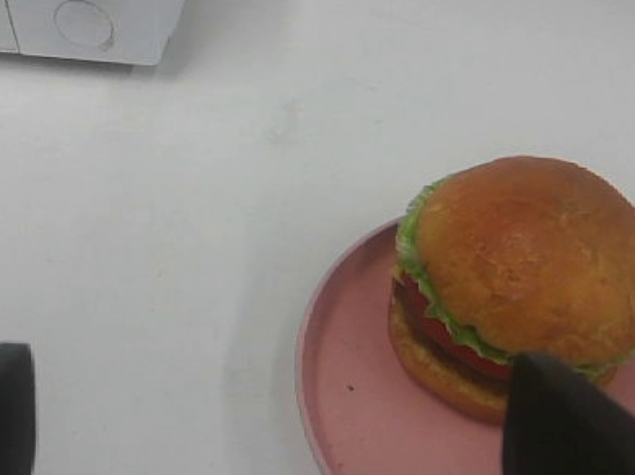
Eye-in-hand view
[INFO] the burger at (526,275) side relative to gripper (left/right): right
